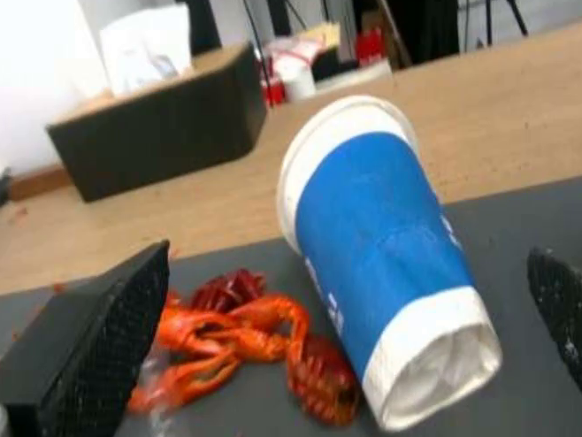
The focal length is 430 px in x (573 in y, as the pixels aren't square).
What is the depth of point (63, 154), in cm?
49.6
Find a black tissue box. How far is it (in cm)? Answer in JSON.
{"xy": [158, 124], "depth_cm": 46.8}
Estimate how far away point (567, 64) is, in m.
0.403
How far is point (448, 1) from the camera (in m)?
1.922
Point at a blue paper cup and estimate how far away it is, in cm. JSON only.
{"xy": [385, 263], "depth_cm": 19.2}
